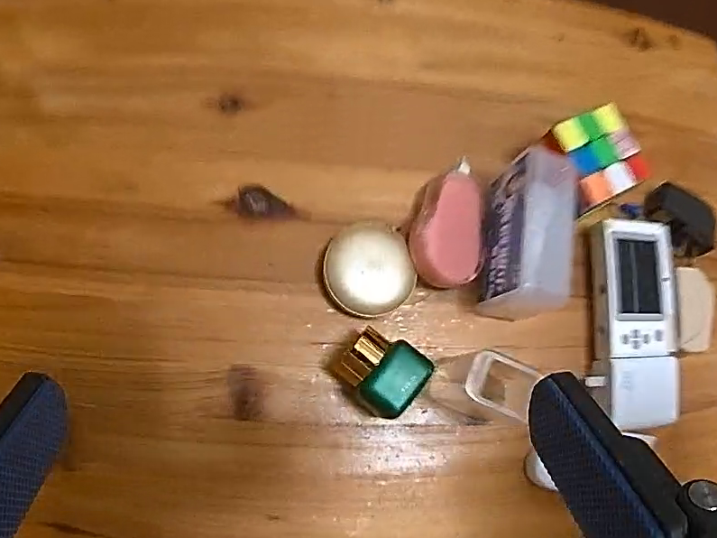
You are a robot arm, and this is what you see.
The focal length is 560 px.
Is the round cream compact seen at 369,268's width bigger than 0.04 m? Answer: Yes.
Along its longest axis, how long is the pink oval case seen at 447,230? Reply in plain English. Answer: Physically, the pink oval case seen at 447,230 is about 0.067 m in length.
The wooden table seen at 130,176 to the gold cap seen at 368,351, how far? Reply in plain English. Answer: Straight-line distance, the wooden table seen at 130,176 to the gold cap seen at 368,351: 0.173 m.
